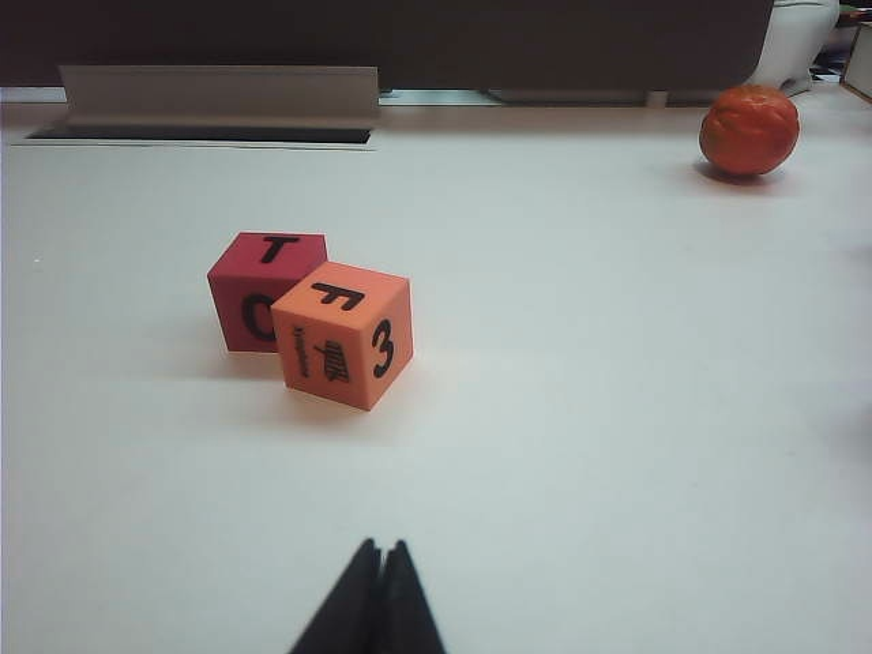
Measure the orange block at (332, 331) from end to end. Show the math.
True span ≈ 7.6 cm
Endpoints: (273, 318), (411, 349)
Span in the image = √((411 - 273)² + (349 - 318)²) = 141 px
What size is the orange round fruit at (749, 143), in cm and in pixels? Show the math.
True span ≈ 7.3 cm
Endpoints: (749, 85), (749, 175)
Span in the image = 175 - 85 = 90 px
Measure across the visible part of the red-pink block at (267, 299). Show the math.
True span ≈ 6.8 cm
Endpoints: (267, 233), (267, 350)
Span in the image = 350 - 233 = 117 px
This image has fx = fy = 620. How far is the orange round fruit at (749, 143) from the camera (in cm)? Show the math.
Distance = focal length · true span / span in the image = 620 · 7.3 / 90 = 50.3 cm
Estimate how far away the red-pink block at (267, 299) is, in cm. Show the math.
Distance = focal length · true span / span in the image = 620 · 6.8 / 117 = 36.0 cm
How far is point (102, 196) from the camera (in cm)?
53.5
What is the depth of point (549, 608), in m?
0.225
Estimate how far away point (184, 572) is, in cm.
23.9
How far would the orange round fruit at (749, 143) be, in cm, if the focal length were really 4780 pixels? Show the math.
Distance = focal length · true span / span in the image = 4780 · 7.3 / 90 = 387.7 cm
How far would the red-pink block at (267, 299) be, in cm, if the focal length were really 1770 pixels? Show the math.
Distance = focal length · true span / span in the image = 1770 · 6.8 / 117 = 102.9 cm
